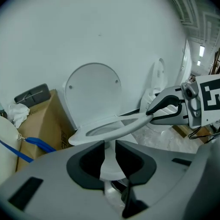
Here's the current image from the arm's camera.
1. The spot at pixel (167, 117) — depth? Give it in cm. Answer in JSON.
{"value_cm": 13.1}
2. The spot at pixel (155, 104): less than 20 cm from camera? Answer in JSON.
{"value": true}
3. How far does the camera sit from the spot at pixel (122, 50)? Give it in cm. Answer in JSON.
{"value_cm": 48.2}
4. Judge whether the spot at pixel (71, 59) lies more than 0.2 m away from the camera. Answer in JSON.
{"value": true}
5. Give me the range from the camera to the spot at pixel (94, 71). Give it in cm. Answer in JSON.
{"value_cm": 32.1}
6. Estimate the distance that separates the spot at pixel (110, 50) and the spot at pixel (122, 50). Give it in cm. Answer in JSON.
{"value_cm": 13.0}
